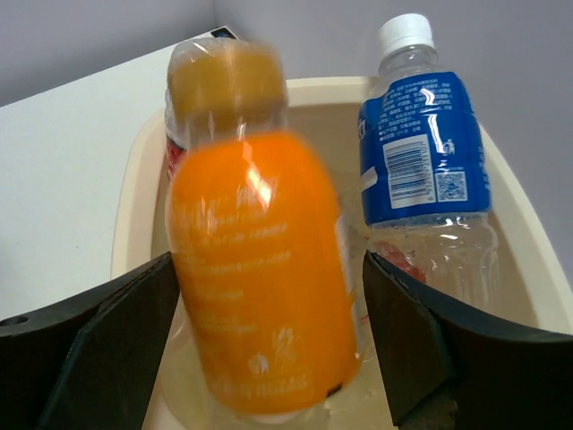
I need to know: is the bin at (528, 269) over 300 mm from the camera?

No.

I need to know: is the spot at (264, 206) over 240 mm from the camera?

No.

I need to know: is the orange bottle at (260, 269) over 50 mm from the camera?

Yes.

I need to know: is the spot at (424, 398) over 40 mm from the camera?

Yes.

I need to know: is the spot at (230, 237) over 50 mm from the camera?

Yes.

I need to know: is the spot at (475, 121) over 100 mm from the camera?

Yes.

